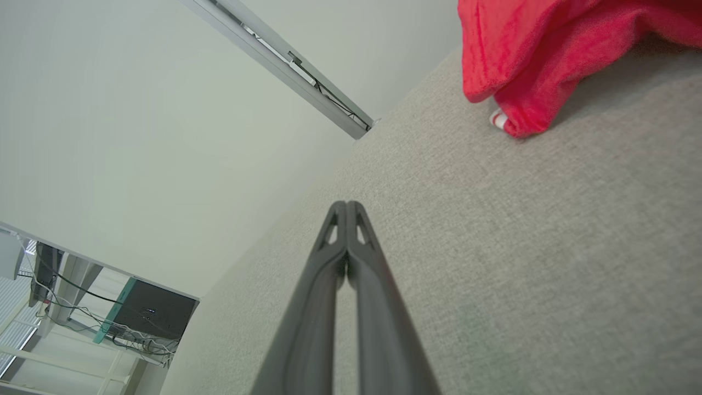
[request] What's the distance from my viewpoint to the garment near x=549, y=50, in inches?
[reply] 5.6 inches
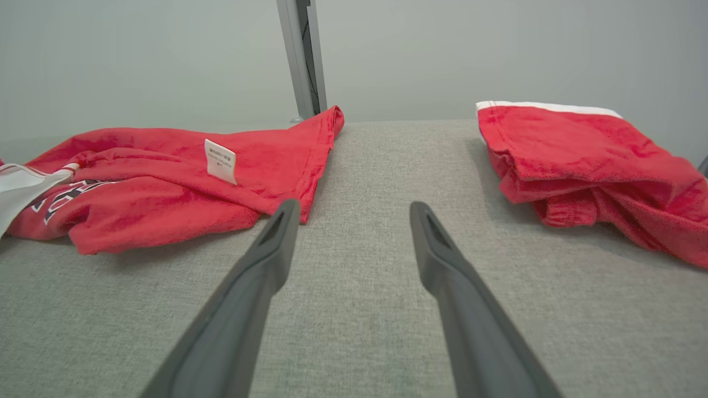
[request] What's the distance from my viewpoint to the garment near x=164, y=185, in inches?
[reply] 8.0 inches
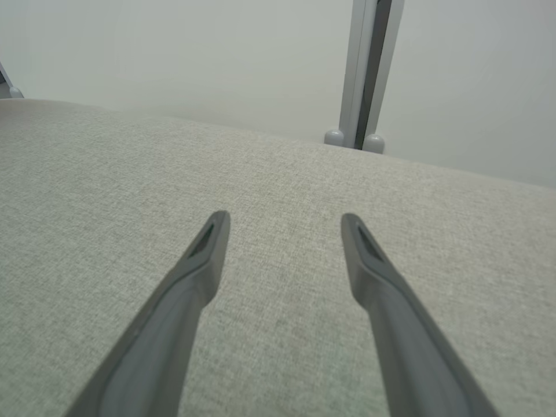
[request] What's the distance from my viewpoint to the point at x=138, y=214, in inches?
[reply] 7.4 inches
